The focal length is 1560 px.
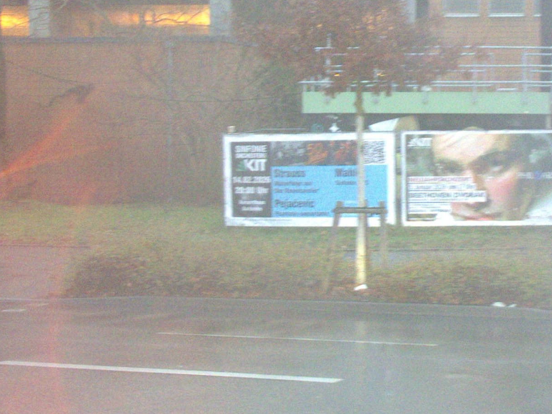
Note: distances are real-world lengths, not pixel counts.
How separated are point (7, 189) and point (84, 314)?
1606 cm

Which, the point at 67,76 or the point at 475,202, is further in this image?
the point at 67,76

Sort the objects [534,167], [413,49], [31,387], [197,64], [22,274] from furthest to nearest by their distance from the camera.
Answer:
1. [197,64]
2. [534,167]
3. [22,274]
4. [413,49]
5. [31,387]

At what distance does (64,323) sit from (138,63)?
24868 millimetres

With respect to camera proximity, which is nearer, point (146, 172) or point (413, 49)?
point (413, 49)

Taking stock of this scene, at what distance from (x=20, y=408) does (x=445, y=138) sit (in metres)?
18.5

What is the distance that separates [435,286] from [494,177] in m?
10.00

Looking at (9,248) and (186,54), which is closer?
(9,248)

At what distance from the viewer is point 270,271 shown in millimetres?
19903

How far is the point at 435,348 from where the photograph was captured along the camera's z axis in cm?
1879

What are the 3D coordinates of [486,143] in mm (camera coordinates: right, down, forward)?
(3853, -1154, 28545)

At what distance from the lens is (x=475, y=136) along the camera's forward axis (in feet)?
93.7

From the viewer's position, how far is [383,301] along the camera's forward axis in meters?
19.2

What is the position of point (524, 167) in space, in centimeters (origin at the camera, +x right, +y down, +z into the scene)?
(455, -72, 2854)

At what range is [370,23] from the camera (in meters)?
19.1

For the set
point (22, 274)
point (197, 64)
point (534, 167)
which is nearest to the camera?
point (22, 274)

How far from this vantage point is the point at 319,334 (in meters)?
19.4

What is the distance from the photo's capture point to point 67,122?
45.3m

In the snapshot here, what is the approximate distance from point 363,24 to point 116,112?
26.8 metres

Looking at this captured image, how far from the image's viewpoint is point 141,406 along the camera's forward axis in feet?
36.2

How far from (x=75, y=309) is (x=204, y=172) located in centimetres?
2130

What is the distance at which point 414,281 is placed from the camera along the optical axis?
62.1 ft

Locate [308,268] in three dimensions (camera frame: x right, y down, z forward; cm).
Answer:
(41, 76, 1952)
